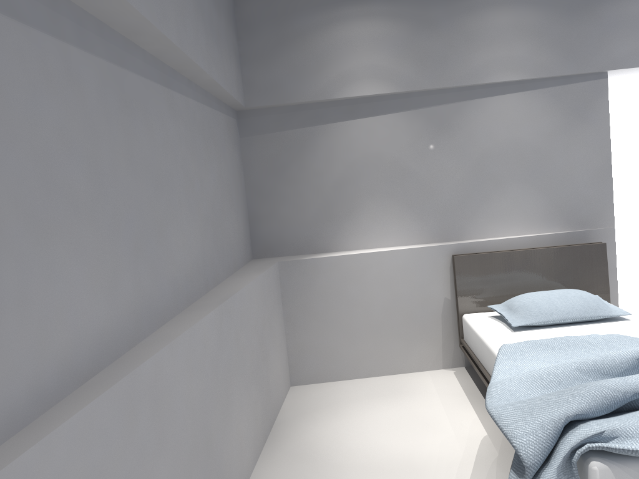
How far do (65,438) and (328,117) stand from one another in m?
3.13

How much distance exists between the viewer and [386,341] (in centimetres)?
395

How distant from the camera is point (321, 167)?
13.3 ft

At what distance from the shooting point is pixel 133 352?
1814 mm

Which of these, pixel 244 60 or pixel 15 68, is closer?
pixel 15 68

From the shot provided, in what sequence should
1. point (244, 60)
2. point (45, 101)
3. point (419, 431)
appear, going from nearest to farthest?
1. point (45, 101)
2. point (419, 431)
3. point (244, 60)

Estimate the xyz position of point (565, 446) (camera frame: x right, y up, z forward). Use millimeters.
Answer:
(807, -681, 1815)

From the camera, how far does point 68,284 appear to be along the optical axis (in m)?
1.49

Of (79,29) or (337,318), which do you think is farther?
(337,318)

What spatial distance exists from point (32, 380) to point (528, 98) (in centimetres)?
365

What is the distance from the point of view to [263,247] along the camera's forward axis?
4.13 m

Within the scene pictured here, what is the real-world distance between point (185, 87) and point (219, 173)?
0.67m

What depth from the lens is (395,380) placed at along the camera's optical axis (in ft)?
12.6

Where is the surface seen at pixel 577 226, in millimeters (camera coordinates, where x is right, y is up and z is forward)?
(1860, 92, 3989)

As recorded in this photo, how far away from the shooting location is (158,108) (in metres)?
2.34

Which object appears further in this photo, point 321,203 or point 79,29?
point 321,203

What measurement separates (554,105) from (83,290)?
349 cm

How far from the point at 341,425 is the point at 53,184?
2.29m

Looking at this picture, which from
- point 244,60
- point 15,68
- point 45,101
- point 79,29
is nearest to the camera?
point 15,68

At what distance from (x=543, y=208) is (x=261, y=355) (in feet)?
7.55

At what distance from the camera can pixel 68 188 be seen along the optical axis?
1541 millimetres

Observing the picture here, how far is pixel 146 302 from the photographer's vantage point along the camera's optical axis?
6.65 ft

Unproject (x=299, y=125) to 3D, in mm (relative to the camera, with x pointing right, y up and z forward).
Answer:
(-143, 830, 4034)
